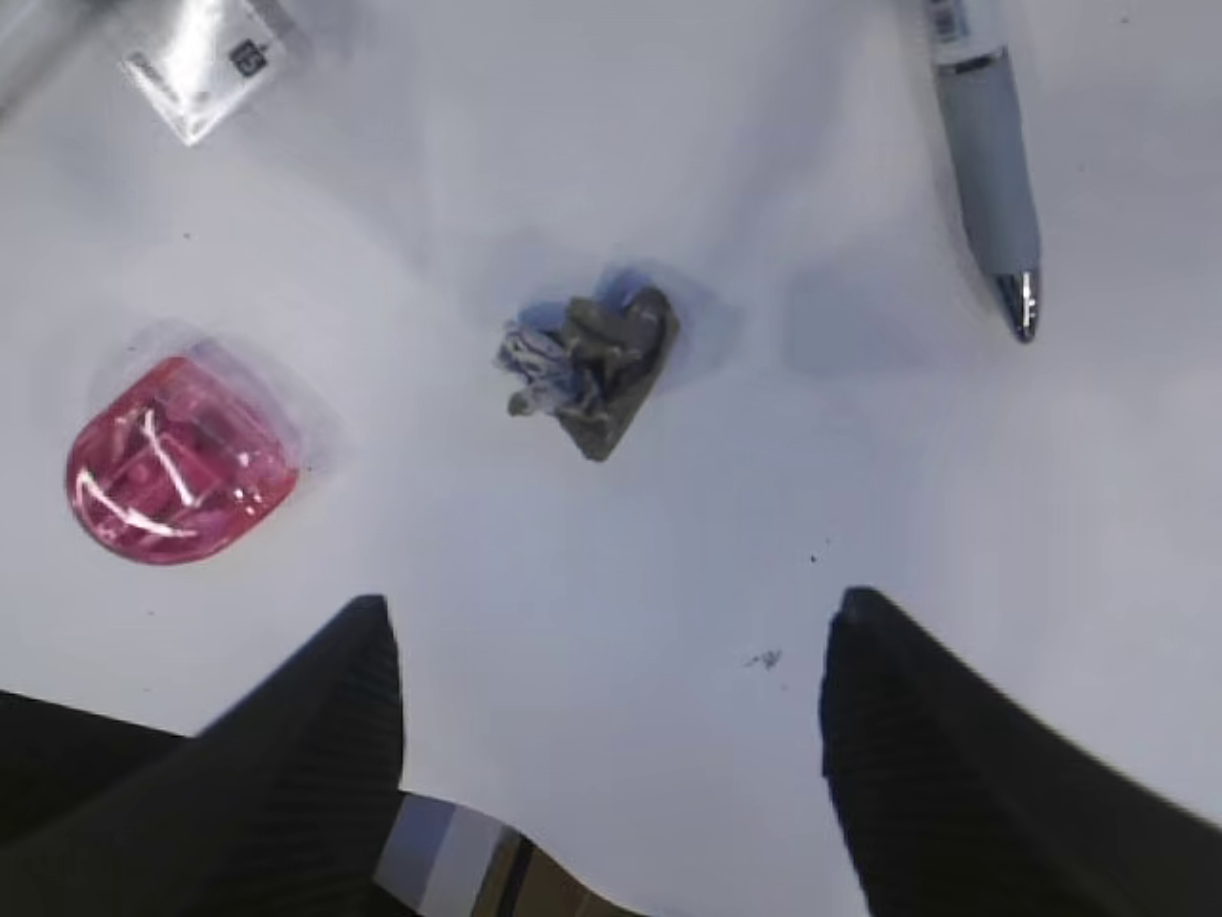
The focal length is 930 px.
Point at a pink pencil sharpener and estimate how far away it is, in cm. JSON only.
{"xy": [178, 461], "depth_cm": 18.7}
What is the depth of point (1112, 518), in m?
0.207
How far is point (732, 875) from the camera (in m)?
0.261
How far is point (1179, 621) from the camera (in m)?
0.218
